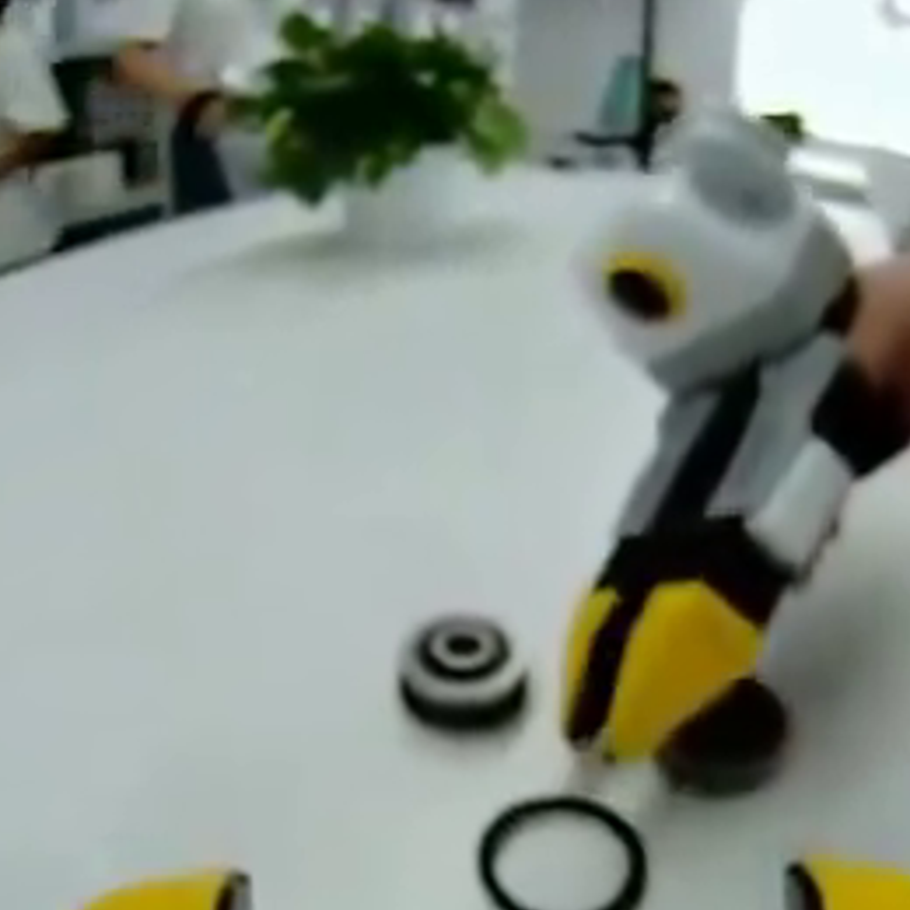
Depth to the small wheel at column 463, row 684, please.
0.227 m
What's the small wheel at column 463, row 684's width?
0.040 m
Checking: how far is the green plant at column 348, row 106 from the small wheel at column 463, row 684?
0.724 m
